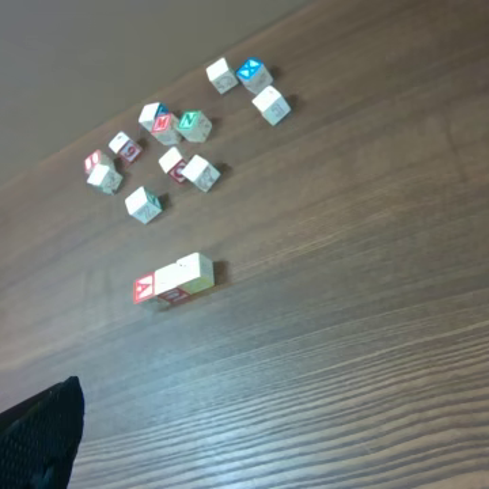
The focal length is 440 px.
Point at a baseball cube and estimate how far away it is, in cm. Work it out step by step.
Position in the image: (269, 102)
Edge pixels: (260, 94), (283, 117)
Size in the image = √((283 − 260)² + (117 − 94)²) = 33 px
Real size ≈ 3.9 cm
Depth = focal length × real size ÷ size in the image = 440 × 3.9 ÷ 33 = 52.0 cm
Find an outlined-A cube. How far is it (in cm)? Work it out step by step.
Position in the image: (194, 127)
Edge pixels: (183, 114), (207, 138)
Size in the image = √((207 − 183)² + (138 − 114)²) = 34 px
Real size ≈ 4.5 cm
Depth = focal length × real size ÷ size in the image = 440 × 4.5 ÷ 34 = 58.2 cm
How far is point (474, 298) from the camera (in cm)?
36.3
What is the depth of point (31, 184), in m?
0.760
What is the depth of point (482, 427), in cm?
32.2
